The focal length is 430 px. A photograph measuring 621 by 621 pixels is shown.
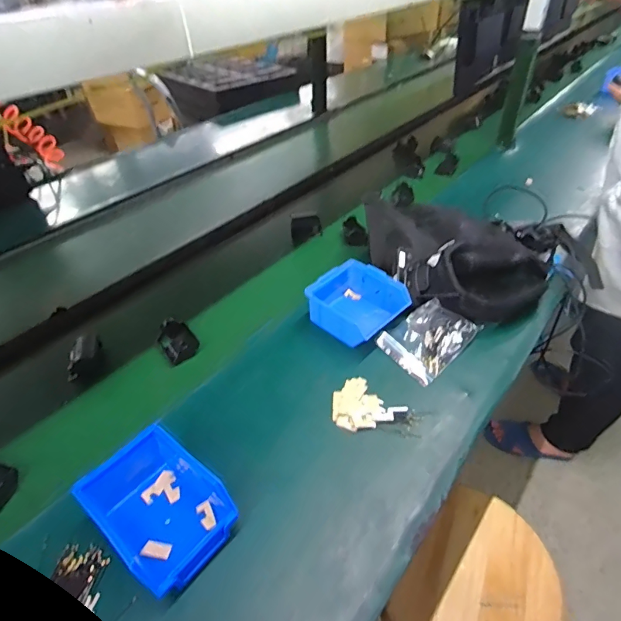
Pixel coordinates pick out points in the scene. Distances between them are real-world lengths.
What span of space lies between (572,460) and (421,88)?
169.4 centimetres

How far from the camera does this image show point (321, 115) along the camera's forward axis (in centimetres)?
165.2

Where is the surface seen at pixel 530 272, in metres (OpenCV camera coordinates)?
(0.411, -0.072, 0.808)

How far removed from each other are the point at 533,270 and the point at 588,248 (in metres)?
0.291

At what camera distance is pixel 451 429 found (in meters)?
0.574

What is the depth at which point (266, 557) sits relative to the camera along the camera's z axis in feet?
1.483

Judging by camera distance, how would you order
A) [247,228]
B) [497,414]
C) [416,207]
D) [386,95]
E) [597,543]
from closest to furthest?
[416,207] < [247,228] < [597,543] < [497,414] < [386,95]

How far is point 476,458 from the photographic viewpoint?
4.687 feet

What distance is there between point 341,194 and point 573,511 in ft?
3.777

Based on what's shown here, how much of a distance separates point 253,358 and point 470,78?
1597mm

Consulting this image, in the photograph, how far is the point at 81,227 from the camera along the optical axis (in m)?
1.037

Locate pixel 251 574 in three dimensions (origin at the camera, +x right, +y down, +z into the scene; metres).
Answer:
(-0.059, 0.266, 0.436)

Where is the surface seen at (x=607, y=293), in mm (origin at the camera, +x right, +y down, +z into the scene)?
(685, -40, 996)

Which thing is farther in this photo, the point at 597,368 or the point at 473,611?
the point at 597,368

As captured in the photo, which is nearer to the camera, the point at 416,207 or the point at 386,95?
the point at 416,207

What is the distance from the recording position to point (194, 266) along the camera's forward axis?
3.028ft

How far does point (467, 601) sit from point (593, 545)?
77.8cm

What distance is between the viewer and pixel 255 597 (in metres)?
0.418

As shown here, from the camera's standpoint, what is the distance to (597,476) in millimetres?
1358

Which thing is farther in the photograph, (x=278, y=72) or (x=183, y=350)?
(x=278, y=72)

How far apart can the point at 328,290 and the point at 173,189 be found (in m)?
0.687

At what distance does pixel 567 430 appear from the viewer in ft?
4.385

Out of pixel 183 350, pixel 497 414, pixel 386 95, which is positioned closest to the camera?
pixel 183 350
